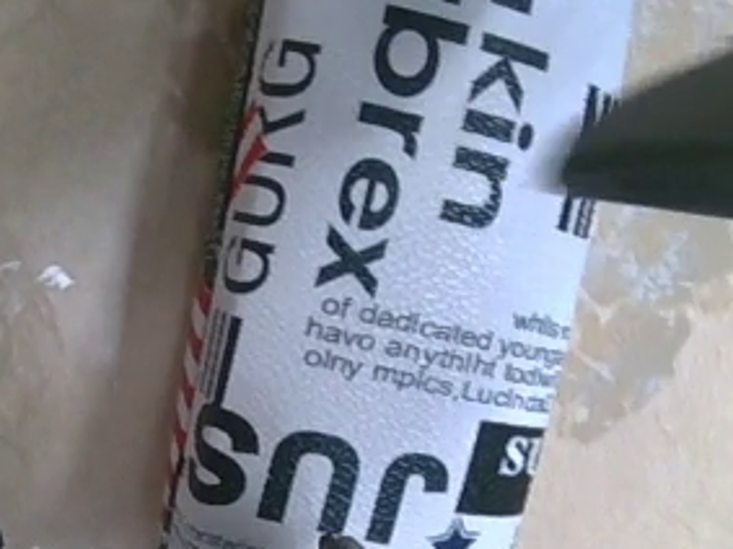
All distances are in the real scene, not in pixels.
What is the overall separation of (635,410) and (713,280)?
0.033m

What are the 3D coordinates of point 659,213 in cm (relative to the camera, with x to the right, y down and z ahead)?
(6.1, -1.2, 22.8)

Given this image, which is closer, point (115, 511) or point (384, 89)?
point (384, 89)

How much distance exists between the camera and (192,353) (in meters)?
0.167

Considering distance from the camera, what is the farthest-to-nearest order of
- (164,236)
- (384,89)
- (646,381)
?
1. (646,381)
2. (164,236)
3. (384,89)

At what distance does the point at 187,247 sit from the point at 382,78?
1.97 inches

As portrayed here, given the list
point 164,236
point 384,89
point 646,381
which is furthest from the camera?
point 646,381

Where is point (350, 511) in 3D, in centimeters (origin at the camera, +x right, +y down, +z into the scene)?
(-0.3, 3.7, 15.8)

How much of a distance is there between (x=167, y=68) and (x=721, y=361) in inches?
5.59

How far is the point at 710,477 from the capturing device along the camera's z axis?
244 mm

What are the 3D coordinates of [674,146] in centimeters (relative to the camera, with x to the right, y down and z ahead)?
(2.9, -1.2, 10.4)

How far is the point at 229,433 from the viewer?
0.157 metres

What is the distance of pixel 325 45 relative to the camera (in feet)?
0.510

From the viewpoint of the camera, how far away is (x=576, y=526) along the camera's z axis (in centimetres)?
22.9

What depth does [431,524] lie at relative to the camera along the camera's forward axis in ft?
0.532

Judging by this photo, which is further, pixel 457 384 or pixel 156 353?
pixel 156 353

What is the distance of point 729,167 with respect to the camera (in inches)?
3.85

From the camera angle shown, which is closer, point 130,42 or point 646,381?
point 130,42

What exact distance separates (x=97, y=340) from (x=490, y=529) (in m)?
0.076

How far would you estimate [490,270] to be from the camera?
162mm

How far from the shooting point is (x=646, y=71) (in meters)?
0.223

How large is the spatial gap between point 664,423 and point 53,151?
14.7 centimetres

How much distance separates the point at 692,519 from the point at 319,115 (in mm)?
145
